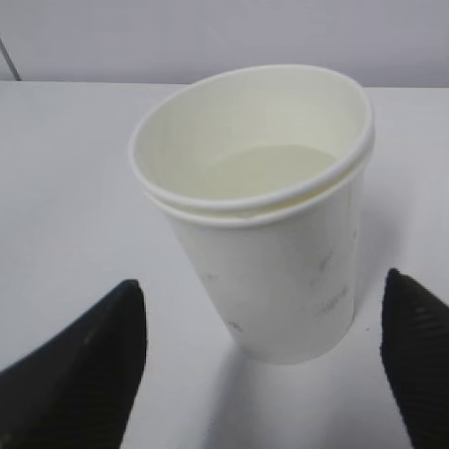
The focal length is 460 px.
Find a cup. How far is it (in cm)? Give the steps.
Location: (252, 158)
Opposite edges: (215, 76), (353, 304)
Apparent size = sqrt((353 - 215)**2 + (304 - 76)**2) = 267 px
Physical size ~ 9.8 cm
Depth = focal length * physical size / apparent size = 460 * 9.8 / 267 = 16.9 cm
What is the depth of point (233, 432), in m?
0.158
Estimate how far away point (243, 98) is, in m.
0.167
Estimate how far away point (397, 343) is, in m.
0.109
